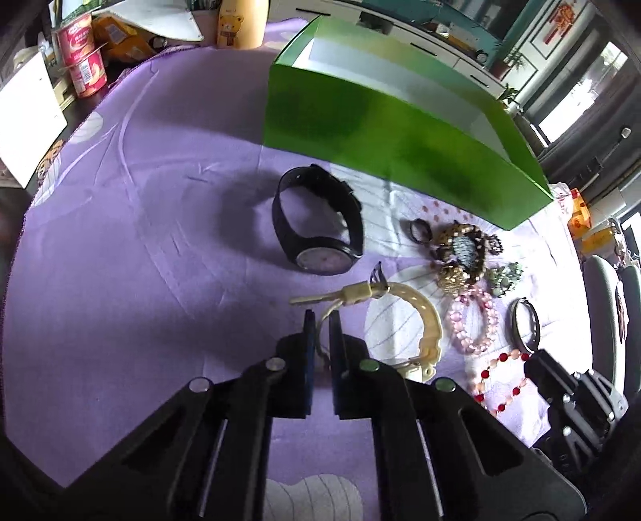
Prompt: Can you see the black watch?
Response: yes

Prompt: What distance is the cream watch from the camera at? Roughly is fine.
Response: ~0.12 meters

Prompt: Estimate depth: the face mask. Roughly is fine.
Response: There isn't a face mask in this view.

